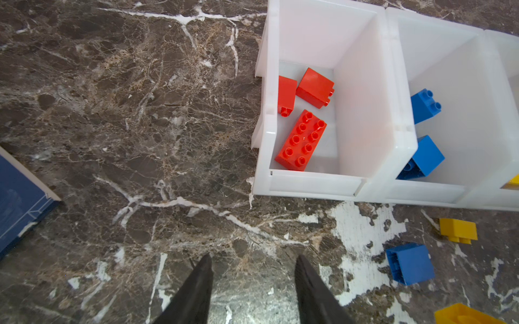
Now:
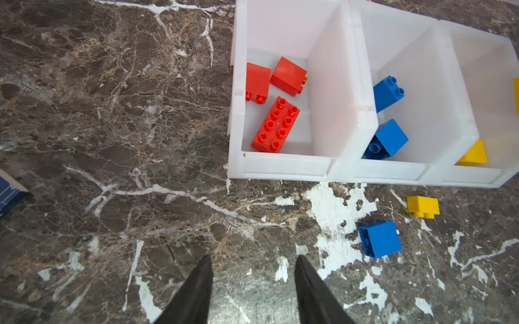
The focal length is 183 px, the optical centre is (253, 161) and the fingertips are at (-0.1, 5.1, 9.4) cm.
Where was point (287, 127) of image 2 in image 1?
[313, 142]
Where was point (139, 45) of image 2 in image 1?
[166, 56]
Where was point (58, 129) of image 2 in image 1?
[89, 139]
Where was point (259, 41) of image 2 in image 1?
[287, 51]
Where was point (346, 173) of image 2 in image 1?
[377, 194]
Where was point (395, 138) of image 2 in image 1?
[430, 157]
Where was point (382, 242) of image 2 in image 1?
[413, 268]
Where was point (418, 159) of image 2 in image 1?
[456, 180]
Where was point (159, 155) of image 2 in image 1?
[184, 168]
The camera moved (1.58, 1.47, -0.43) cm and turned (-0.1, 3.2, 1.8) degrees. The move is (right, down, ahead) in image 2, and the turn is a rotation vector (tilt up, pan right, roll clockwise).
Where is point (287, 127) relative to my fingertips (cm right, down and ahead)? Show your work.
Same point in image 1: (313, 142)
Lens distortion: small
Corrected for the turn = (313, 142) rotated by (0.1, -3.2, -1.8) degrees = (301, 140)
Disparity in x = 301 - 287 = 14 px
Pixels from centre = 301 - 253 = 48 px
Depth = (focal length · move right - pixels from centre · move ahead) / disparity = (183 · 1.58 - 48 · (-0.43)) / 14 = (289.14 - (-20.64)) / 14 = 309.78 / 14 = 22.1 cm
Right of the camera ≈ 4.2 cm
Down from the camera ≈ -3.9 cm
From the fingertips = (right, down, depth) - fingertips = (4.2, -3.9, 22.1) - (-0.1, 5.1, 9.4) = (4.3, -9.0, 12.7) cm
Between the fingers? no
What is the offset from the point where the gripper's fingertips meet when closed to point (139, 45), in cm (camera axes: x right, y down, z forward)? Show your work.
Same point in image 1: (166, 56)
Lens distortion: small
Corrected for the turn = (166, 56) rotated by (0.1, -3.2, -1.8) degrees = (150, 56)
Disparity in x = 150 - 139 = 11 px
Pixels from centre = 150 - 253 = -103 px
Depth = (focal length · move right - pixels from centre · move ahead) / disparity = (183 · 1.58 - (-103) · (-0.43)) / 11 = (289.14 - 44.29) / 11 = 244.85 / 11 = 22.3 cm
Right of the camera ≈ -13.9 cm
Down from the camera ≈ -13.3 cm
From the fingertips = (right, down, depth) - fingertips = (-13.9, -13.3, 22.3) - (-0.1, 5.1, 9.4) = (-13.8, -18.4, 12.9) cm
Between the fingers? no
